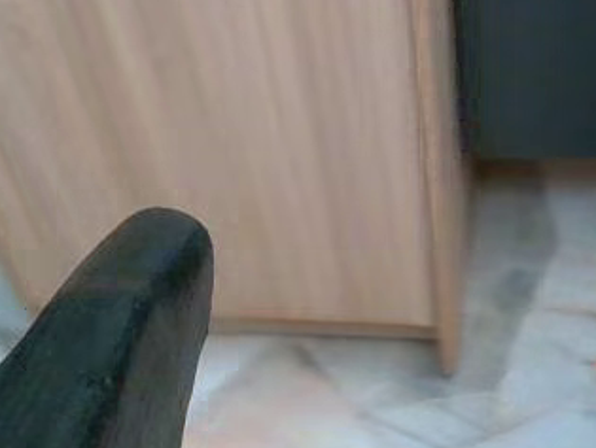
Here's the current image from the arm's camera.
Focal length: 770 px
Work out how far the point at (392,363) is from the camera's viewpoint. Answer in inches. about 37.7 inches
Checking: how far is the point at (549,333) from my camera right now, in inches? about 37.4 inches
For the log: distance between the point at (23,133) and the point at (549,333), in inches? about 26.2 inches
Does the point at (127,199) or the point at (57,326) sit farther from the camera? the point at (127,199)
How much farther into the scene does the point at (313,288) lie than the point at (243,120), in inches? about 5.1 inches
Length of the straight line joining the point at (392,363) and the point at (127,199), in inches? about 14.9 inches
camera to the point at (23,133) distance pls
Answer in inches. about 33.0 inches
